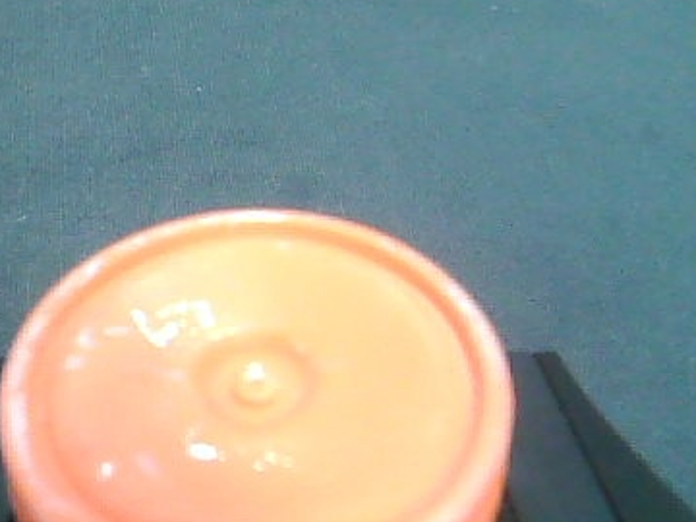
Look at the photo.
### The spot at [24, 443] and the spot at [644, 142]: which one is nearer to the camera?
spot at [24, 443]

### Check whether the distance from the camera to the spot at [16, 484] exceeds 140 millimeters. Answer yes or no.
no

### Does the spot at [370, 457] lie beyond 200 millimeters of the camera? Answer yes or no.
no

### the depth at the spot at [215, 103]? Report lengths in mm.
555

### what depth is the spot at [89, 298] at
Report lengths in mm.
96

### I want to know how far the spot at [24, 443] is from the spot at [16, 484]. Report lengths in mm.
3

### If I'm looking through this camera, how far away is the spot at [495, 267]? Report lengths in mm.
513

